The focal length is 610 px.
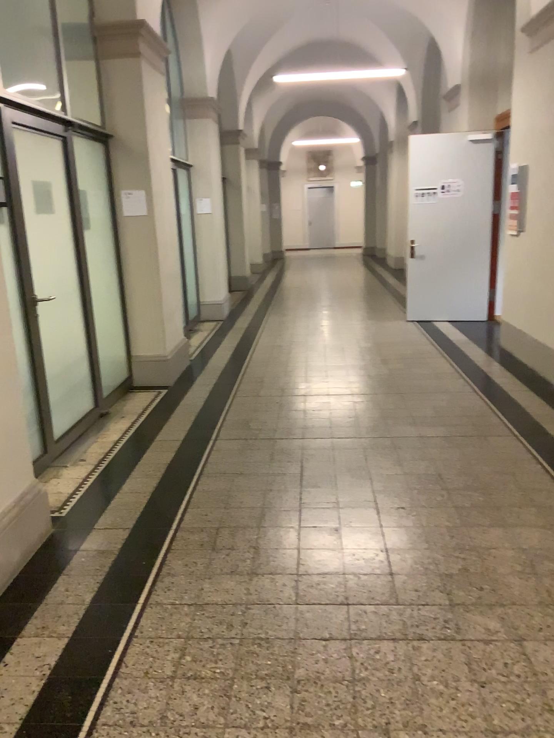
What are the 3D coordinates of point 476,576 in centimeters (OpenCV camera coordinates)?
(83, 90, 255)

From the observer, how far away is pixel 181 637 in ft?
7.38

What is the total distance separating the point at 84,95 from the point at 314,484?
132 inches

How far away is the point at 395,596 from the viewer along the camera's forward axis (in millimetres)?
2439

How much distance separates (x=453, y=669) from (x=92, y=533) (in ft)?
5.85

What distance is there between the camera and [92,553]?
283 cm

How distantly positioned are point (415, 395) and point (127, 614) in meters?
3.15

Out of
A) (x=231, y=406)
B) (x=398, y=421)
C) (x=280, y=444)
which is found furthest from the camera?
(x=231, y=406)

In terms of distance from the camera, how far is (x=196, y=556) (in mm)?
2787

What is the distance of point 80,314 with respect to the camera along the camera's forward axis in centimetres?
450

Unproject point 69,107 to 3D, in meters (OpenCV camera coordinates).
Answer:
(-1.46, -1.80, 4.33)

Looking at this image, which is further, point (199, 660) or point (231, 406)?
point (231, 406)

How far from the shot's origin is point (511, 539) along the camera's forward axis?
2.82 m

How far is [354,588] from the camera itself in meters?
2.51

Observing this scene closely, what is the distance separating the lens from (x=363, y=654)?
7.00ft

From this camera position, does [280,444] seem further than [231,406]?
No

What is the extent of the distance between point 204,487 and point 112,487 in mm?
535

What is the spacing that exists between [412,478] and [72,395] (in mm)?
2407

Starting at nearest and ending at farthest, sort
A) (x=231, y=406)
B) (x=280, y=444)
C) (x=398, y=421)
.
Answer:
1. (x=280, y=444)
2. (x=398, y=421)
3. (x=231, y=406)

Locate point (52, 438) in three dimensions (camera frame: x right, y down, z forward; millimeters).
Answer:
(-1442, 499, 3939)

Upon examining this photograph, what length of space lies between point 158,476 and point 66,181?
7.04 feet

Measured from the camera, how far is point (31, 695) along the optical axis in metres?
2.00
